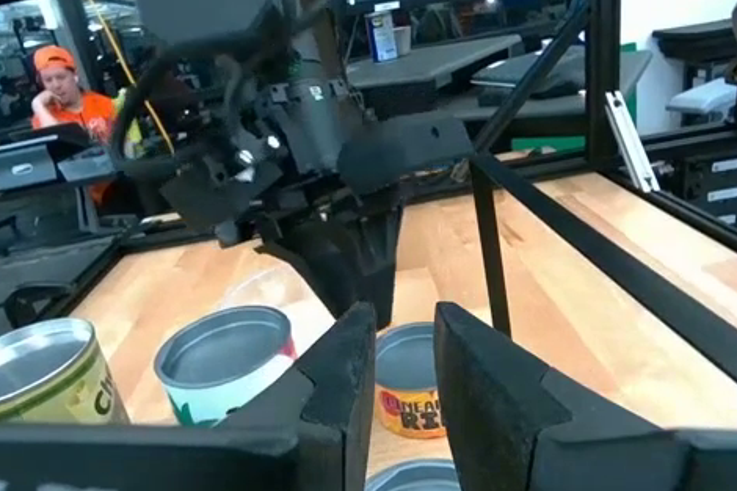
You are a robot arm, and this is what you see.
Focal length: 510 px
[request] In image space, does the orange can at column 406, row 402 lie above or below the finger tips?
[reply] In the frame, the orange can at column 406, row 402 is below the finger tips.
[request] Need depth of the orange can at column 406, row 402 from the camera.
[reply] The range from the camera to the orange can at column 406, row 402 is 27.3 cm.
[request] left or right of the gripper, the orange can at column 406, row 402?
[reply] For alignment with the orange can at column 406, row 402, the direction of travel is right.
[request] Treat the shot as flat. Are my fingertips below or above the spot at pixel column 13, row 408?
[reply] The fingertips appear above the spot at pixel column 13, row 408 in the shot.
